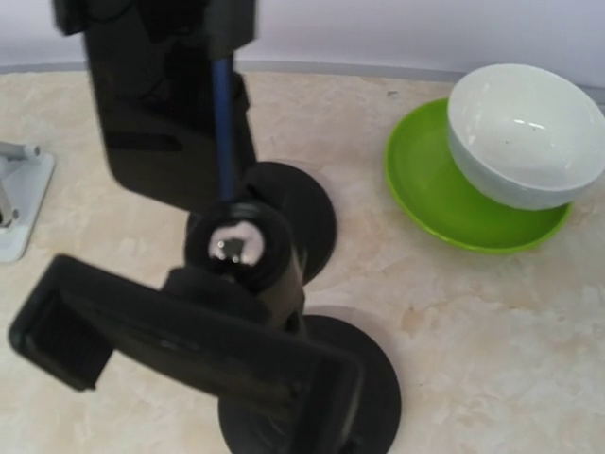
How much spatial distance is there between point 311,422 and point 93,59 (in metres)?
0.175

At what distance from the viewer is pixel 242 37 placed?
165mm

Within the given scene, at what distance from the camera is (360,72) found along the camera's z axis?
0.459 metres

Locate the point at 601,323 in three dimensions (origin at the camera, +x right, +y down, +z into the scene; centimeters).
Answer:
(21.6, 6.9, 30.6)

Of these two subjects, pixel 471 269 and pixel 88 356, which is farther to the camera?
pixel 471 269

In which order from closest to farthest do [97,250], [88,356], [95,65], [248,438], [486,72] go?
1. [88,356]
2. [95,65]
3. [248,438]
4. [486,72]
5. [97,250]

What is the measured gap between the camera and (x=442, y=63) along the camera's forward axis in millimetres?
454

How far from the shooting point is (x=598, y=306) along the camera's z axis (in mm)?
312

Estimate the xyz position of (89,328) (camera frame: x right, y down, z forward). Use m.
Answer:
(-0.050, 0.024, 0.109)

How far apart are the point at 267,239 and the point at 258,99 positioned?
1.094ft

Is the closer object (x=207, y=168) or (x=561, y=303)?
(x=207, y=168)

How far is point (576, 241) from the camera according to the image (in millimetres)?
340

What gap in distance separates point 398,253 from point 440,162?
87 millimetres

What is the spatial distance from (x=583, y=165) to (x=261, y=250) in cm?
27.8

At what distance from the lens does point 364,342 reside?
304 mm

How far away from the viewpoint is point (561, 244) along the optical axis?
0.339 metres

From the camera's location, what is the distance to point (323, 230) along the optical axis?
344 millimetres

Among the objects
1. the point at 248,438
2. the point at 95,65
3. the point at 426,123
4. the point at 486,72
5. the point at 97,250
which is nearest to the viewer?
the point at 95,65

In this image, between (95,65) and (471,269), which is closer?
(95,65)

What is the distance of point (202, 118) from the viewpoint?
18.7cm

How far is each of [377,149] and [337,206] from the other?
6.6cm

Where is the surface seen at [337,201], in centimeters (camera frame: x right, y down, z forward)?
(3.1, -2.0, 37.2)

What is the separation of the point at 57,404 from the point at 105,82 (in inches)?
9.05
